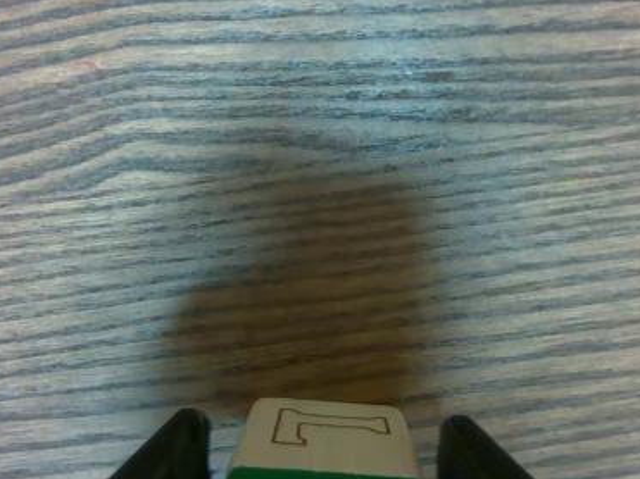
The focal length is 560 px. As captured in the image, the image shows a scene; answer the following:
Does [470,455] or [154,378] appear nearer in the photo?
[470,455]

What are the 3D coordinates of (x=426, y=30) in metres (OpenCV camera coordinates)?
(0.021, -0.040, 0.106)

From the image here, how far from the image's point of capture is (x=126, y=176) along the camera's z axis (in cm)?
10.9

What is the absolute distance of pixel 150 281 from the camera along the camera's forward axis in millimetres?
110

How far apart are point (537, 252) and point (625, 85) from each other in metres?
0.037

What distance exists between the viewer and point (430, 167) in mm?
107

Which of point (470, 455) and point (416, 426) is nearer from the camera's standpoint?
point (470, 455)

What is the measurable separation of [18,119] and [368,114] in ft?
0.220

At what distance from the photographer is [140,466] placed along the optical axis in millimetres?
73

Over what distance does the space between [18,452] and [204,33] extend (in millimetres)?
90

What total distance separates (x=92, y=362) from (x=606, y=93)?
0.113 metres

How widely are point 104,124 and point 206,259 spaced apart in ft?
0.106

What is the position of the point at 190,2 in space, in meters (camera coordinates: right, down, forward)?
(-0.025, -0.045, 0.107)

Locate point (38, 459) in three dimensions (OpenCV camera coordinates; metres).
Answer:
(-0.055, 0.043, 0.112)

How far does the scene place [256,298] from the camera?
10.9 centimetres

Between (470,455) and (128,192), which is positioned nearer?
(470,455)

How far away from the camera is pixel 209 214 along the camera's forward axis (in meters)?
0.109

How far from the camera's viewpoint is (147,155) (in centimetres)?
10.8

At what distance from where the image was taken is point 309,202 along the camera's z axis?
0.355 feet

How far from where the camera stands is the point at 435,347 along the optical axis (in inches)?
4.29

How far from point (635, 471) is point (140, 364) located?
10.1cm
